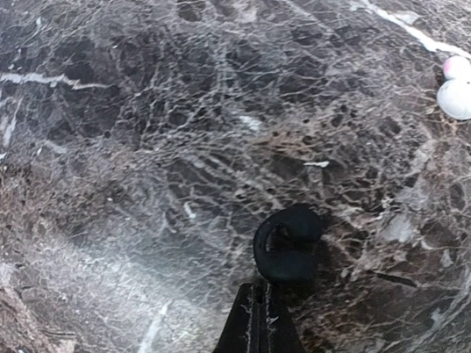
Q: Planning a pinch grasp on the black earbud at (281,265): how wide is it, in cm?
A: roughly 2.1 cm
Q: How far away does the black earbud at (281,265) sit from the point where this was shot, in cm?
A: roughly 9.5 cm
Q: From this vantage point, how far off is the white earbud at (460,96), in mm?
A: roughly 97 mm
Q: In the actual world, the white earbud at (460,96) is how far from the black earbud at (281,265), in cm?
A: roughly 9.2 cm
